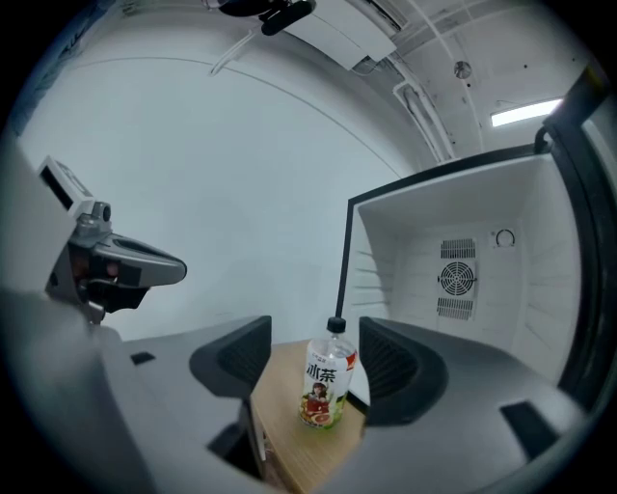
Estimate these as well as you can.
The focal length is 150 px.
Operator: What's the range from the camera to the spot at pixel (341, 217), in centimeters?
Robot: approx. 88.6 cm
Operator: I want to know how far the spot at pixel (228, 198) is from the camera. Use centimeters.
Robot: approx. 55.0 cm
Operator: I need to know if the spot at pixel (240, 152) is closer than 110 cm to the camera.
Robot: yes
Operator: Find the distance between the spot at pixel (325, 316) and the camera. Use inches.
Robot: approx. 30.3 in
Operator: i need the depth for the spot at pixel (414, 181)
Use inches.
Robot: approx. 8.3 in
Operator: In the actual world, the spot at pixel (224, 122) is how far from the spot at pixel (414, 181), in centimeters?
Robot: approx. 84.9 cm
